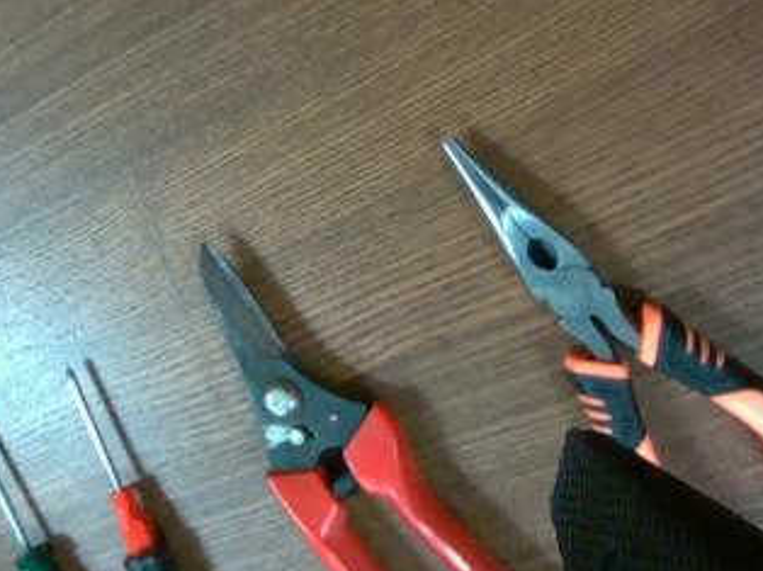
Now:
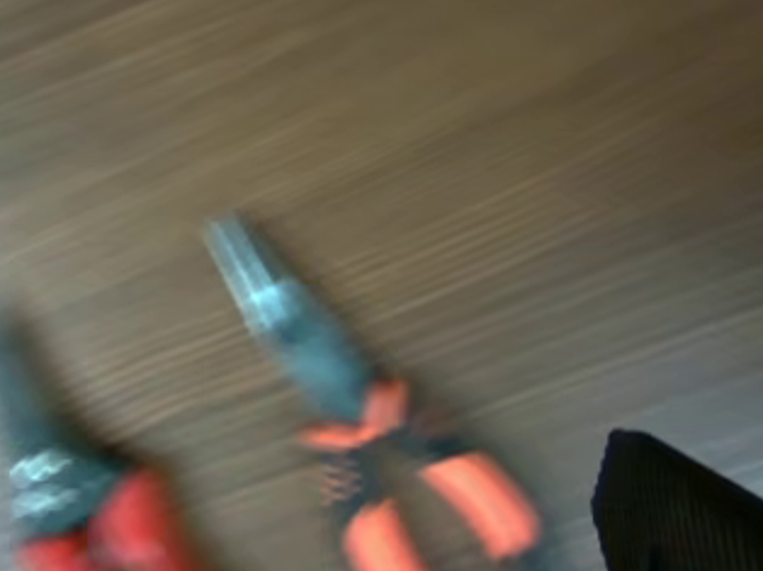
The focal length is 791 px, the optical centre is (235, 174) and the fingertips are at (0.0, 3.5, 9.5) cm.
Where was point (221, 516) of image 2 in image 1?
[470, 451]
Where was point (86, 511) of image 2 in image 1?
[328, 445]
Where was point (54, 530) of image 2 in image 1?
[298, 463]
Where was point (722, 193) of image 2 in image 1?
out of view
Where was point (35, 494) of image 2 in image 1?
[277, 427]
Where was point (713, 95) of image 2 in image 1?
out of view
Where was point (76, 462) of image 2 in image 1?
[312, 398]
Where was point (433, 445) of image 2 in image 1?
[704, 380]
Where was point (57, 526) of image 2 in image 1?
[300, 459]
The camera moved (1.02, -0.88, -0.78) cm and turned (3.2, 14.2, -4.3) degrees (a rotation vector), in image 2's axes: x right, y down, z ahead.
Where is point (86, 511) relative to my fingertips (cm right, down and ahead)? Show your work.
Match in image 1: (328, 445)
Lens distortion: small, but there's too little parallax to triangulate reliably
Depth ≈ 26.3 cm
Right of the camera = (x - centre x) · depth / focal length = (86 - 235) · 26.3 / 791 = -5.0 cm
Down from the camera = (y - centre y) · depth / focal length = (511 - 174) · 26.3 / 791 = 11.2 cm
Offset = (right, down, depth) - fingertips = (-5.0, 11.2, 26.3) - (0.0, 3.5, 9.5) = (-5.0, 7.7, 16.8) cm
Is that point where the fingertips would close? no
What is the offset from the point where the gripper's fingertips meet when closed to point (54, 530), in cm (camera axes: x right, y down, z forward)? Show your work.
Match in image 1: (298, 463)
Lens distortion: small, but there's too little parallax to triangulate reliably
Depth ≈ 26.4 cm
Right of the camera = (x - centre x) · depth / focal length = (54 - 235) · 26.4 / 791 = -6.0 cm
Down from the camera = (y - centre y) · depth / focal length = (530 - 174) · 26.4 / 791 = 11.9 cm
Offset = (right, down, depth) - fingertips = (-6.0, 11.9, 26.4) - (0.0, 3.5, 9.5) = (-6.0, 8.4, 16.9) cm
Is that point where the fingertips would close? no
